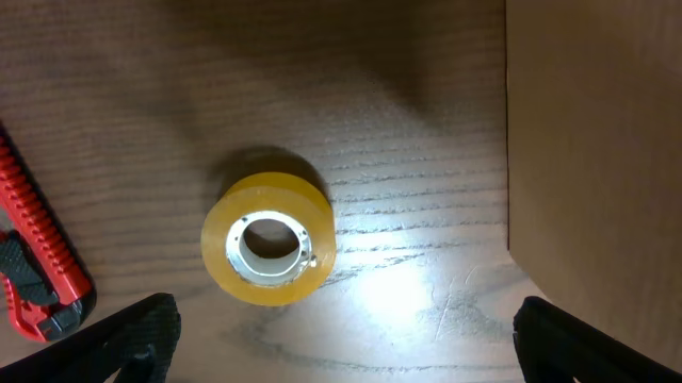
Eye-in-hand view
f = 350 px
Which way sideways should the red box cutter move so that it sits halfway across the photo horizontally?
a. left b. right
b. right
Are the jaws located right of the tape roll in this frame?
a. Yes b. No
a. Yes
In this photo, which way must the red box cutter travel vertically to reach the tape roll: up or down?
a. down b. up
b. up
